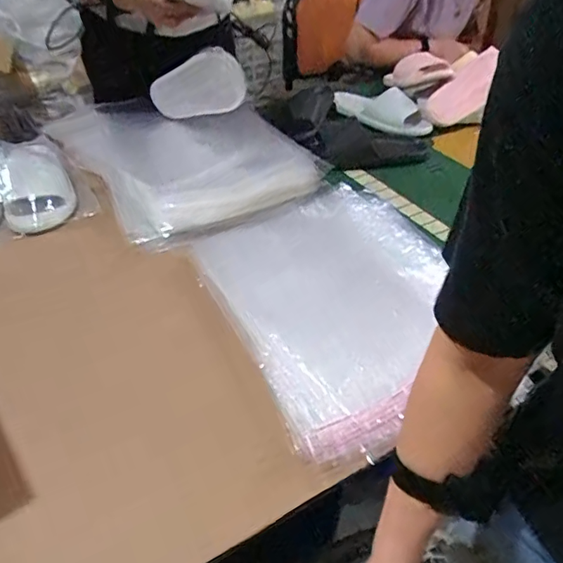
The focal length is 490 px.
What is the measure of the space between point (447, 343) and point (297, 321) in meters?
0.342

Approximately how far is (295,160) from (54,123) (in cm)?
53.4

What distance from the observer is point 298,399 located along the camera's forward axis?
1.842 feet

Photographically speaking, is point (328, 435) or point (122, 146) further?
point (122, 146)

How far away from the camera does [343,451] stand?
531 mm

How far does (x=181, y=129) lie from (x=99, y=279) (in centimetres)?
51.0

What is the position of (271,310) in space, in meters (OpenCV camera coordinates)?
(-0.016, 0.044, 0.730)

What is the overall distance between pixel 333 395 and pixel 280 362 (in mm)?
76

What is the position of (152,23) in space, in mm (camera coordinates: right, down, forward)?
(-315, -630, 1187)

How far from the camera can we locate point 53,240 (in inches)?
33.02

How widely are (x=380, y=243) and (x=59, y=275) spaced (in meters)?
0.524

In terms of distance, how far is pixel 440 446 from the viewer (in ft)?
1.275

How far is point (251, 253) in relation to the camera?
81.5cm

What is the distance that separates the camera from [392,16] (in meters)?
1.406

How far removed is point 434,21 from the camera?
1.434m

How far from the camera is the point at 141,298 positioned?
0.770 meters

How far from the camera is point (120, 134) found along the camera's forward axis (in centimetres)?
112.8

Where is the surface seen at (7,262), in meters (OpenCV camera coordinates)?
(-0.452, -0.032, 0.803)

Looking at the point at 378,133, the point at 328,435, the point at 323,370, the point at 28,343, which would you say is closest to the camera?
the point at 328,435

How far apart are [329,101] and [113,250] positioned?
702 mm

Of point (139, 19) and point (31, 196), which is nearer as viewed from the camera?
point (31, 196)

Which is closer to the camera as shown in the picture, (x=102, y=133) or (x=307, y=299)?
(x=307, y=299)

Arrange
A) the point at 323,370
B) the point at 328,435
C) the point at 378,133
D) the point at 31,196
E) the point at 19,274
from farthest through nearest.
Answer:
1. the point at 378,133
2. the point at 31,196
3. the point at 19,274
4. the point at 323,370
5. the point at 328,435
